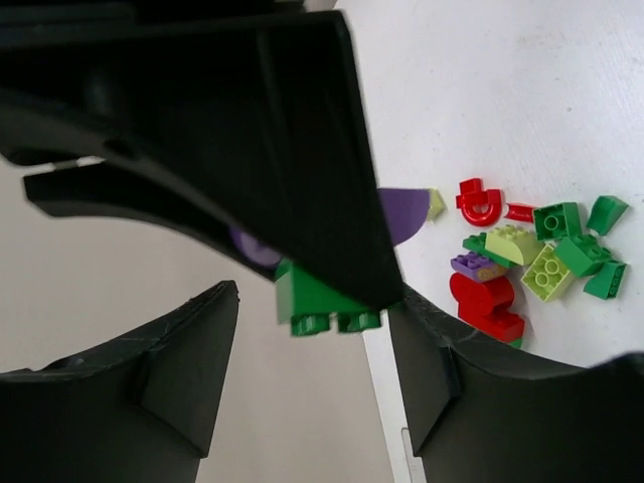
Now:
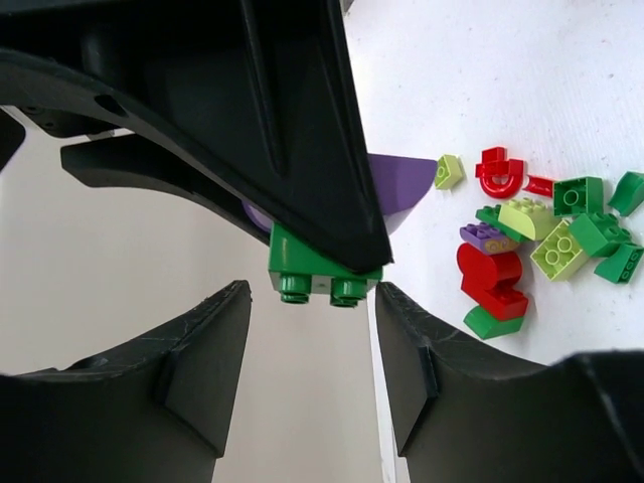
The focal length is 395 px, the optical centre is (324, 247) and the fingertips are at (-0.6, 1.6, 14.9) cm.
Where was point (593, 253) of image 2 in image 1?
[580, 273]
